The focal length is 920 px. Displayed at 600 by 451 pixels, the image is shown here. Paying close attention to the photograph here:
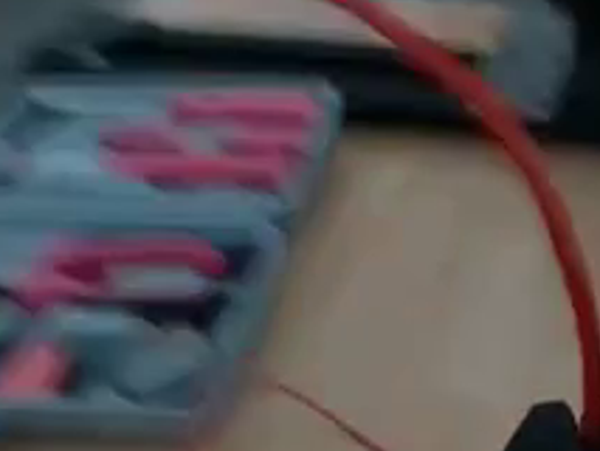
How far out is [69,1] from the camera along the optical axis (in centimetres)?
288.5

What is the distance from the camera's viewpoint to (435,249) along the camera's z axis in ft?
1.510

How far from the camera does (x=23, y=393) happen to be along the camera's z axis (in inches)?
15.73

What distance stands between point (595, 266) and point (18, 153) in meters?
0.324

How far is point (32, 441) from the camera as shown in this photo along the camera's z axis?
406 mm

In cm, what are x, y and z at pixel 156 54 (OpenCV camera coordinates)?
(-8.9, -11.1, 64.7)

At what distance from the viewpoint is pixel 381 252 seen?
1.528 ft

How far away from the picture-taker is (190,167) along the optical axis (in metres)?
0.514

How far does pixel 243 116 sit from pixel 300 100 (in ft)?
0.110

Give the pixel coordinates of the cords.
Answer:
(457, 80)

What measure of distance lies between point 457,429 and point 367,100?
248mm

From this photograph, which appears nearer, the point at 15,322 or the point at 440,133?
the point at 15,322

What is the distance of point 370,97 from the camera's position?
0.555m

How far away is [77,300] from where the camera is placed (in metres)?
0.443

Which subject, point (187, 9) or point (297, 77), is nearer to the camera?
point (297, 77)

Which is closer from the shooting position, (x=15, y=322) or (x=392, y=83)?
(x=15, y=322)

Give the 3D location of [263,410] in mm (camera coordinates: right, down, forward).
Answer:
(-14, 78, 395)

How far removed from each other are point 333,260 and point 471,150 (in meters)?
0.118
